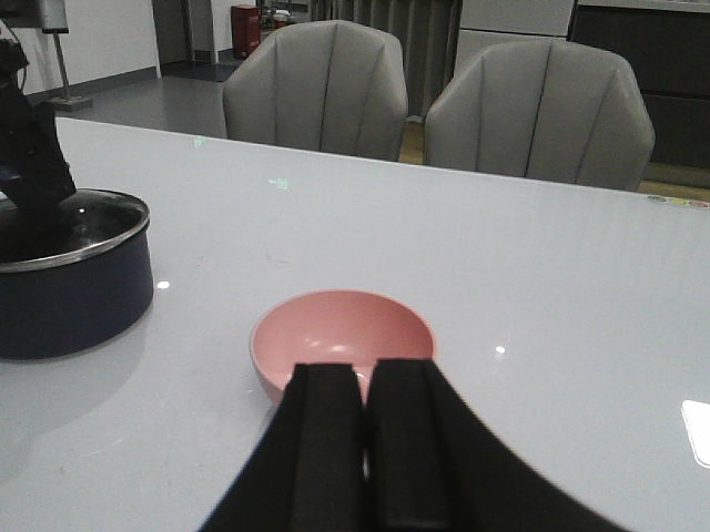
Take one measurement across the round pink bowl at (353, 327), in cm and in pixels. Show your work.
True span ≈ 13.4 cm
Opposite edges: (251, 350), (433, 338)
Span in pixels = √((433 − 251)² + (350 − 338)²) = 182 px
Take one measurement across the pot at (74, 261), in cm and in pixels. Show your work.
True span ≈ 14.2 cm
Opposite edges: (76, 193), (76, 351)
Span in pixels = 351 − 193 = 158 px
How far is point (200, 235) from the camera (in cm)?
66.3
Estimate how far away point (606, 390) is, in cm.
43.8
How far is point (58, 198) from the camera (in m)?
0.45
